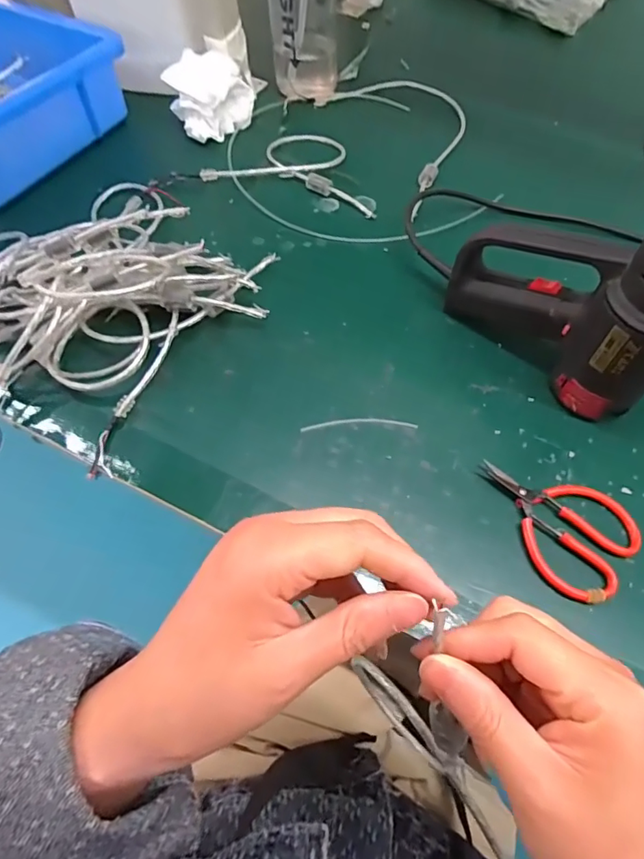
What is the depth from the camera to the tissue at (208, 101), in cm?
55.4
